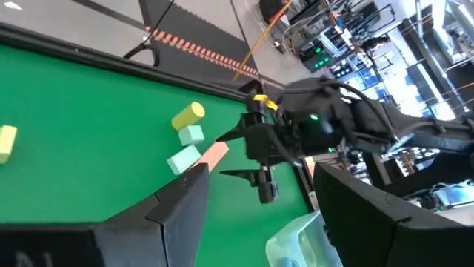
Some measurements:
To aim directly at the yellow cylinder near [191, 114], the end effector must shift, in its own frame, down.
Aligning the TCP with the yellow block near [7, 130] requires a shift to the left.
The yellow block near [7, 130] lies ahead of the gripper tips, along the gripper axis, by 12 centimetres.
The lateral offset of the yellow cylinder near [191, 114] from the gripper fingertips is 9 centimetres to the left.
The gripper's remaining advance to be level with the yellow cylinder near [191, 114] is 29 centimetres.
